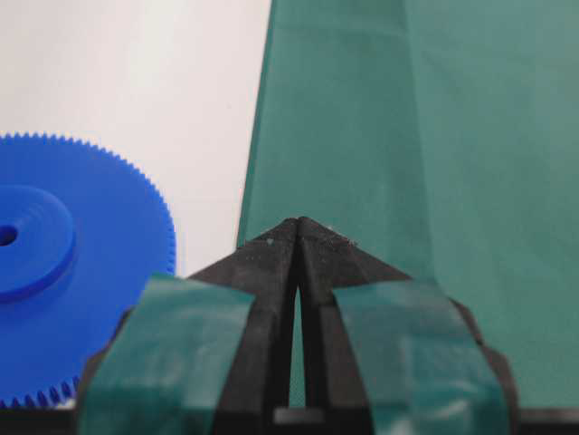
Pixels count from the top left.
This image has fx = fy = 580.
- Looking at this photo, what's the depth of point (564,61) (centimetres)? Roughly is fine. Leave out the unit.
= 49
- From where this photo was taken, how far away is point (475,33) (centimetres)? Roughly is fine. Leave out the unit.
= 50
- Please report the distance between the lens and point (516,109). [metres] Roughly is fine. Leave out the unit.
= 0.44
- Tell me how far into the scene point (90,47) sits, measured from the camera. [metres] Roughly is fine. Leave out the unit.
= 0.40
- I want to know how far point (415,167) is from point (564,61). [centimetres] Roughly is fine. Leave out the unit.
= 22
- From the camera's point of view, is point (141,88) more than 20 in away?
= No.
